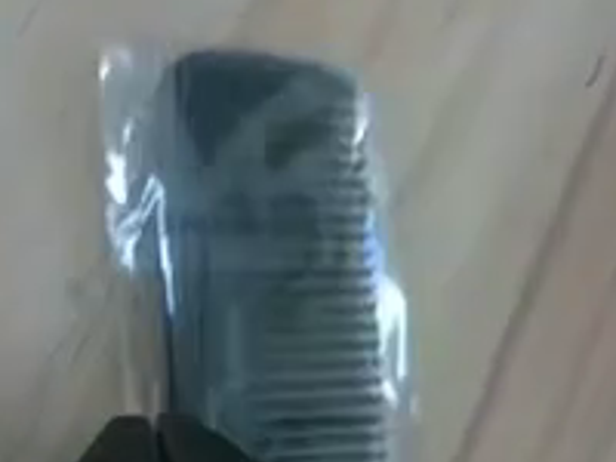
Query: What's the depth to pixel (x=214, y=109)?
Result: 5.1 in
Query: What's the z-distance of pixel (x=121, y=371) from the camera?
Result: 4.7 in
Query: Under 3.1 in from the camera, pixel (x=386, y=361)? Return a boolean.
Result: false
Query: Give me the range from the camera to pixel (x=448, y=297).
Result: 5.7 in
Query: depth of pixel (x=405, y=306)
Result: 5.6 in
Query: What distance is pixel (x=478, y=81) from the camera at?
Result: 6.1 in
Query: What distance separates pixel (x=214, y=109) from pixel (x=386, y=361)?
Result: 1.6 in
